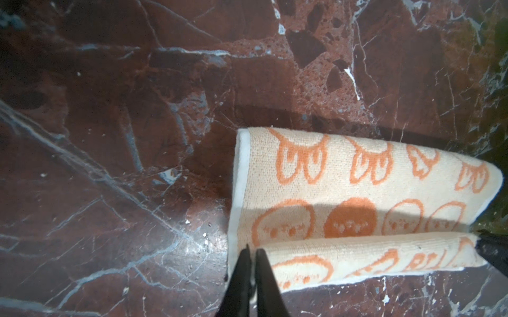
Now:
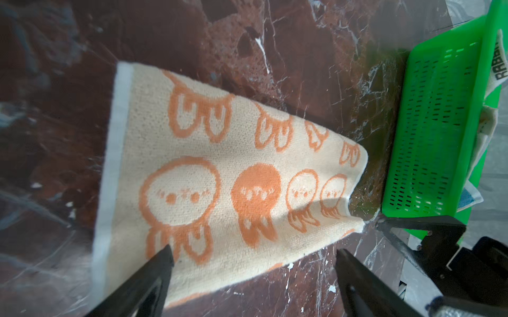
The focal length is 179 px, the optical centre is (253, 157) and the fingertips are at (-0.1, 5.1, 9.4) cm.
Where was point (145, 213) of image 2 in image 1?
[255, 244]
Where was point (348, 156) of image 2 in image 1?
[469, 180]
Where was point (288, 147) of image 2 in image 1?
[386, 178]
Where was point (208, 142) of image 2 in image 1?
[306, 185]
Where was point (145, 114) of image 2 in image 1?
[260, 171]
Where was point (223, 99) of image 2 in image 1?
[319, 144]
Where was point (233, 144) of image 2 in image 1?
[328, 183]
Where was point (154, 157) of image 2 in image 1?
[264, 203]
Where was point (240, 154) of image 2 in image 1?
[334, 191]
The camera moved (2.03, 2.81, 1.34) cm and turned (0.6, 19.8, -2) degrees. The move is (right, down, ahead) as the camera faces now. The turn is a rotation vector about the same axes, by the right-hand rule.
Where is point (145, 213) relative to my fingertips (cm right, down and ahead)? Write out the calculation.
In image 1: (255, 244)
Lens distortion: small
Corrected for the turn = (255, 244) rotated by (-0.6, -19.8, 2) degrees = (187, 251)
Disparity in x = 187 − 145 = 42 px
Pixels from centre = 187 − 253 = -66 px
Depth = (focal length × move right − pixels from centre × move ahead) ÷ disparity = (179 × 2.03 − (-66) × 1.34) ÷ 42 = (363.37 − (-88.44)) ÷ 42 = 451.81 ÷ 42 = 10.8 cm
Right of the camera ≈ -6.6 cm
Down from the camera ≈ 3.1 cm
From the fingertips = (right, down, depth) − fingertips = (-6.6, 3.1, 10.8) − (-0.1, 5.1, 9.4) = (-6.5, -2.0, 1.4) cm
If I closed now, would that point be between the fingertips? no
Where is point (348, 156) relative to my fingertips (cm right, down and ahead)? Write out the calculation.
In image 1: (469, 180)
Lens distortion: small
Corrected for the turn = (469, 180) rotated by (-0.6, -19.8, 2) degrees = (358, 180)
Disparity in y = 180 − 156 = 24 px
Pixels from centre = 180 − 157 = 23 px
Depth = (focal length × move down − pixels from centre × move ahead) ÷ disparity = (179 × 2.81 − 23 × 1.34) ÷ 24 = (502.99 − 30.82) ÷ 24 = 472.17 ÷ 24 = 19.7 cm
Right of the camera = (x − centre x) × depth ÷ focal length = (348 − 253) × 19.7 ÷ 179 = 10.5 cm
Down from the camera = (y − centre y) × depth ÷ focal length = (156 − 157) × 19.7 ÷ 179 = -0.1 cm
From the fingertips = (right, down, depth) − fingertips = (10.5, -0.1, 19.7) − (-0.1, 5.1, 9.4) = (10.6, -5.2, 10.3) cm
If I closed now, would that point be between the fingertips? no
